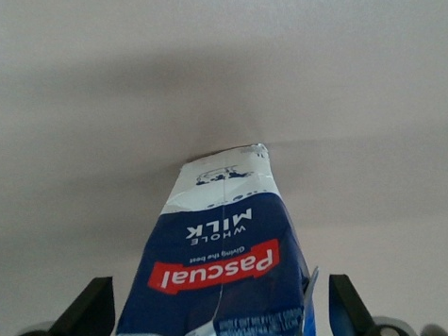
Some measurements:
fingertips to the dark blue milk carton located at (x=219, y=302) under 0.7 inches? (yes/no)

no

